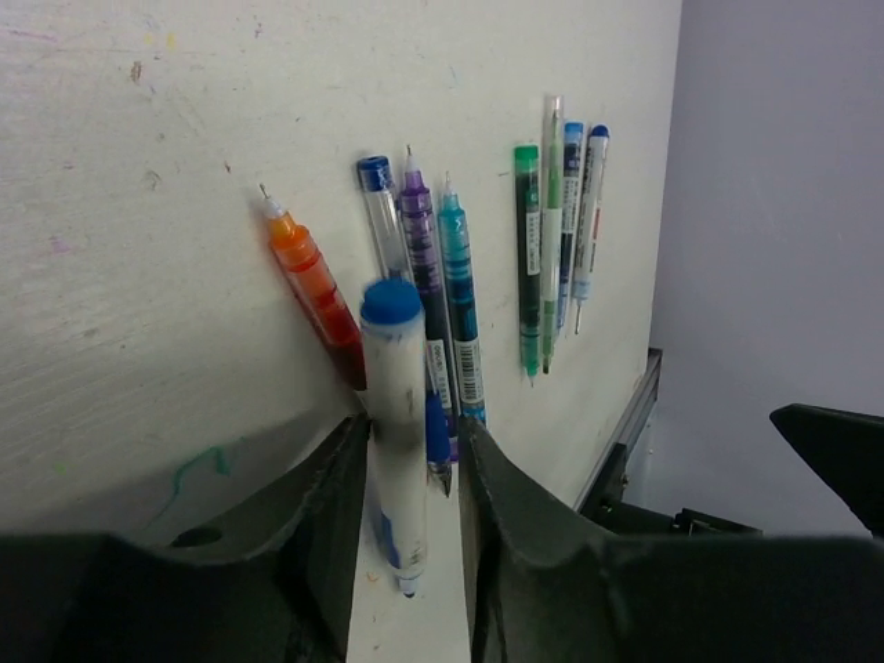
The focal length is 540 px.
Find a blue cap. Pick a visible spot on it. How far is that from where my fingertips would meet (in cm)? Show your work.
Where the fingertips would meet: pixel (420, 425), depth ≈ 14.8 cm
Blue cap: pixel (391, 303), depth ≈ 12.6 cm
Forward = object depth - fingertip depth = 12.6 - 14.8 = -2.2 cm
Right of the fingertips ≈ -0.6 cm
Down from the fingertips ≈ -3.2 cm
Distance = √(forward² + right² + down²) = √((-2.2)² + (-0.6)² + (-3.2)²) = 3.9 cm
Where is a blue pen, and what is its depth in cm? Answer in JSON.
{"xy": [452, 217], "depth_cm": 18.9}
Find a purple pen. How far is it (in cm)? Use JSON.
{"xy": [419, 221], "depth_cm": 17.1}
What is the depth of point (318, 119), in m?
0.135
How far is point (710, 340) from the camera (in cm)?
65.0
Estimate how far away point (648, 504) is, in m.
0.774
